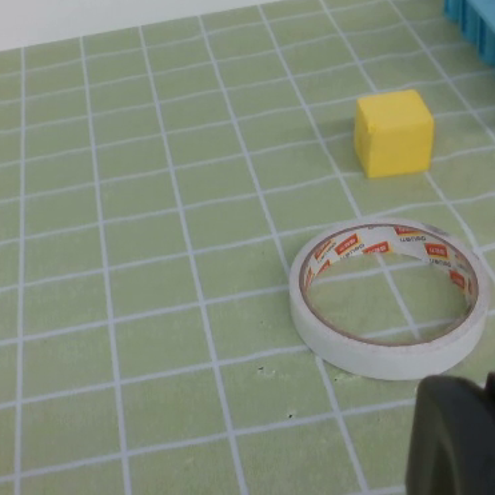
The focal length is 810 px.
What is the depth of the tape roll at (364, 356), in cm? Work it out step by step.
Actual size ~ 9.3 cm
Opposite edges: (290, 299), (488, 299)
Size in the image = 488 - 290 = 198 px
Distance from the camera = focal length * actual size / size in the image = 810 * 9.3 / 198 = 38.0 cm
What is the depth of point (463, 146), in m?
0.508
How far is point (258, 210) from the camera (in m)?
0.487
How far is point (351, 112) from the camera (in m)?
0.552
